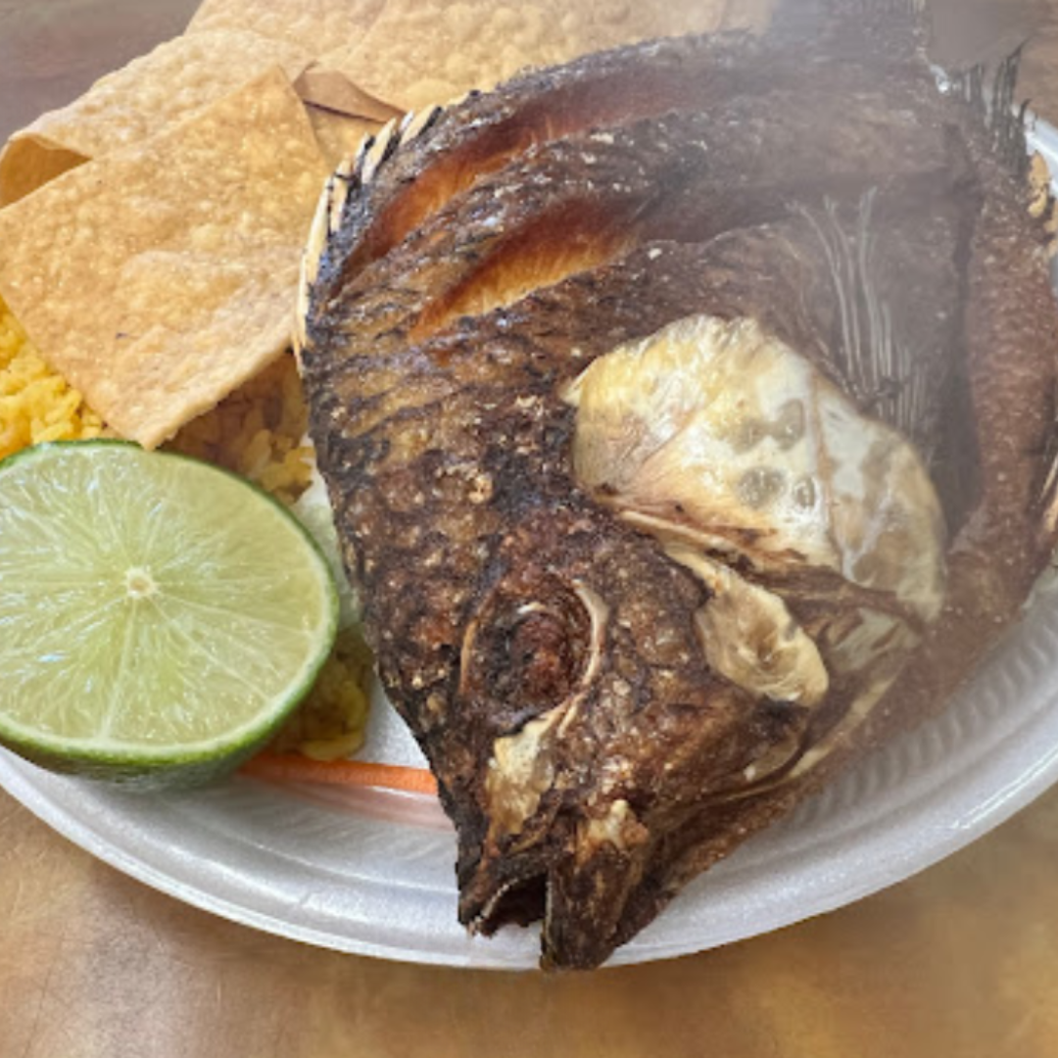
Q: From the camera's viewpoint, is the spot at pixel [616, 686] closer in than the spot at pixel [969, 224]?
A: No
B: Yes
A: B
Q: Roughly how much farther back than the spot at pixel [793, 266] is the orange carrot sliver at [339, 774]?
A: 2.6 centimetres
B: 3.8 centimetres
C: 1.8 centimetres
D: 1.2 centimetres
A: B
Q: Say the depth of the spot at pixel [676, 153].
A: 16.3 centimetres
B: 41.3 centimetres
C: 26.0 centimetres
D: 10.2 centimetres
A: C
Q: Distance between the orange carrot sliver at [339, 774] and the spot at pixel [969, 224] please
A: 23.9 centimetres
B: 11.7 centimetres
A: B
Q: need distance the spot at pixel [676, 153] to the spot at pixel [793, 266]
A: 2.4 centimetres
